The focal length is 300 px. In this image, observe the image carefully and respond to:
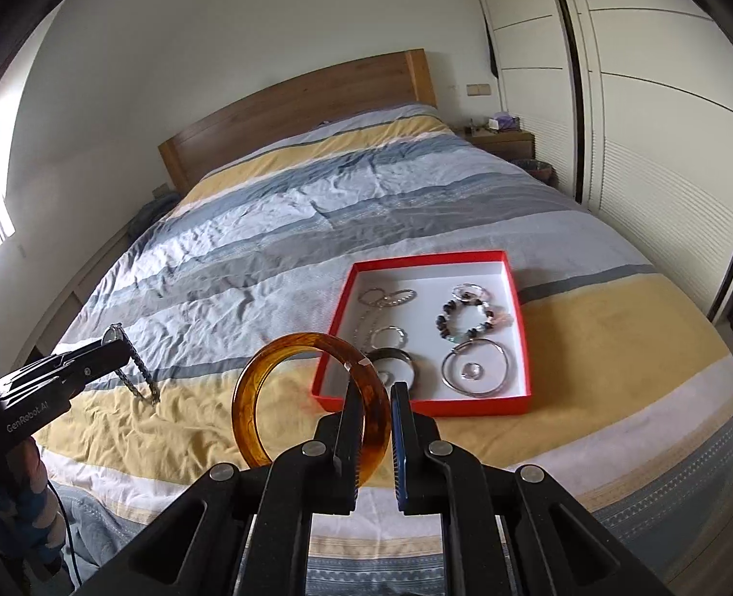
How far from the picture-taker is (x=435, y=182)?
27.96 inches

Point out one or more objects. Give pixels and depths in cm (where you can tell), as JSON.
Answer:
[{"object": "nightstand", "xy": [503, 142], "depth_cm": 141.5}, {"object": "watch", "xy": [114, 333]}, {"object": "red box", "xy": [513, 294], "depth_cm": 30.1}, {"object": "bead bracelet", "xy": [467, 316]}, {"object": "amber bangle", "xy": [268, 364]}]

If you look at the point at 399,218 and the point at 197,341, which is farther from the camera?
the point at 399,218

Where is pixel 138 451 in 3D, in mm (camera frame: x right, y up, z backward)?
(-324, -207, -283)

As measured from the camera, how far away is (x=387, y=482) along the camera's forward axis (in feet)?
0.710

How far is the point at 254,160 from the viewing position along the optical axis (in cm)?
139.5

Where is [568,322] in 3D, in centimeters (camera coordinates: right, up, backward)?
(22.8, -2.5, -28.0)

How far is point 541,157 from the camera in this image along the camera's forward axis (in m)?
1.397

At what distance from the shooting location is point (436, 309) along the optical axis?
358 millimetres

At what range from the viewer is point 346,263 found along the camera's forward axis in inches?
19.02

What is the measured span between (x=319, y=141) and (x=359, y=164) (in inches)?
20.64

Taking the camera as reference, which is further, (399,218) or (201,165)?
(201,165)

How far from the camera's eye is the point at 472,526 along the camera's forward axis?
0.140 ft

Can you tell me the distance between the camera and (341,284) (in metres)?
0.446

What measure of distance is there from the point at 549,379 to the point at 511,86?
1.956m

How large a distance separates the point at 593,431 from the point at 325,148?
1488 millimetres

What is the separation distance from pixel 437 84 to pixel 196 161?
167.7cm

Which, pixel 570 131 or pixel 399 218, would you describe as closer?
pixel 399 218
